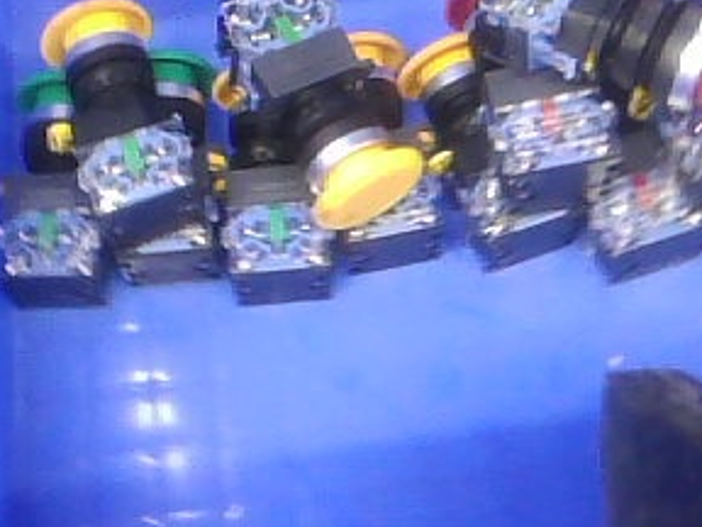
distance from camera to the spot at pixel x=393, y=428? Answer in a sentence.
=> Along the camera's viewing axis, the spot at pixel x=393, y=428 is 386mm out.
What is the depth value of the spot at pixel x=230, y=184? Answer in a sentence.
=> In this image, the depth of the spot at pixel x=230, y=184 is roughly 391mm.
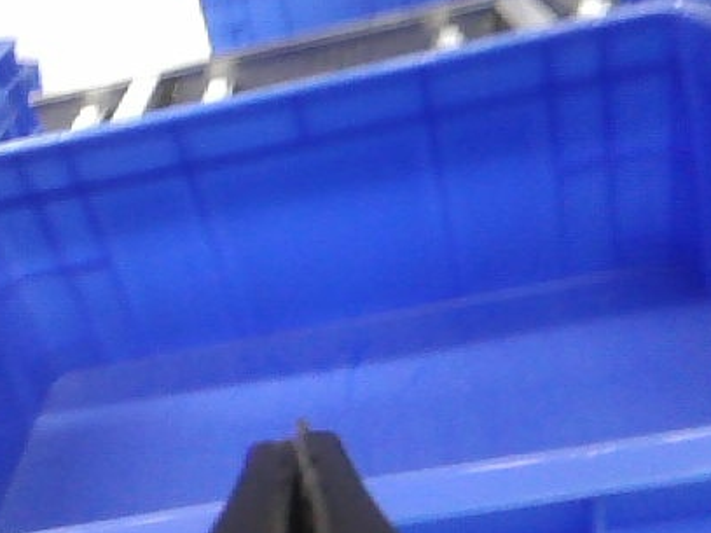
distance from camera to the spot at pixel x=55, y=165? Answer in a sentence.
=> Along the camera's viewing axis, the spot at pixel x=55, y=165 is 477mm out.
What is the depth value of the spot at pixel x=449, y=229? Answer in a sentence.
=> In this image, the depth of the spot at pixel x=449, y=229 is roughly 513mm.
